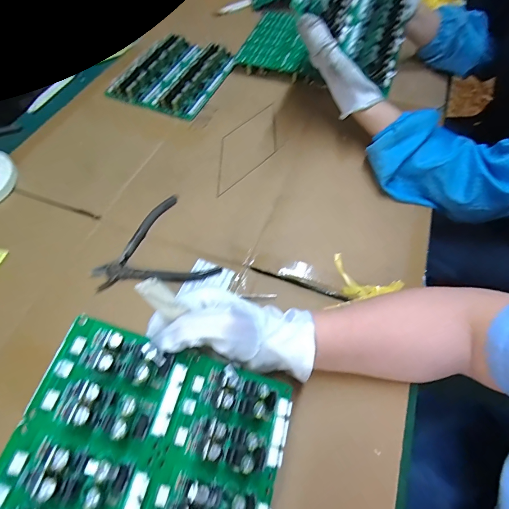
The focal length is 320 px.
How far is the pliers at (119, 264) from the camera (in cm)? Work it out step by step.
Edge pixels: (92, 275), (222, 268)
Actual size across the line of sight: about 16.2 cm
Size in the image = sqrt((222 - 92)^2 + (275 - 268)^2) = 130 px
Distance = focal length * actual size / size in the image = 320 * 16.2 / 130 = 39.9 cm
